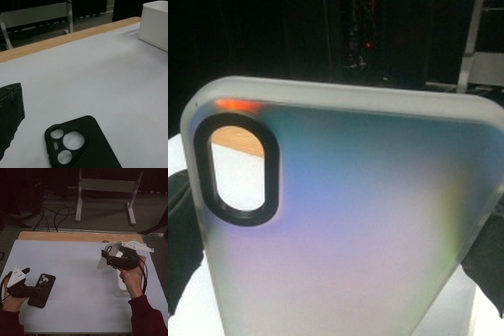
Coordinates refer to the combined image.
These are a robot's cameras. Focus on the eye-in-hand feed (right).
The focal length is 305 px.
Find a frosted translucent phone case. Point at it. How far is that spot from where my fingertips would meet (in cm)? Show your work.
Where the fingertips would meet: at (318, 190), depth ~ 11.2 cm
Frosted translucent phone case: at (363, 217), depth ~ 7.1 cm
Ahead = object depth - fingertip depth = 7.1 - 11.2 = -4.1 cm
Right of the fingertips ~ 0.7 cm
Down from the fingertips ~ 0.4 cm
Distance = sqrt(ahead**2 + right**2 + down**2) = sqrt((-4.1)**2 + 0.7**2 + 0.4**2) = 4.2 cm
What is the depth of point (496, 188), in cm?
6.3
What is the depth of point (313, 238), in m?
0.08
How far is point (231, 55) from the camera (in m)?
1.47
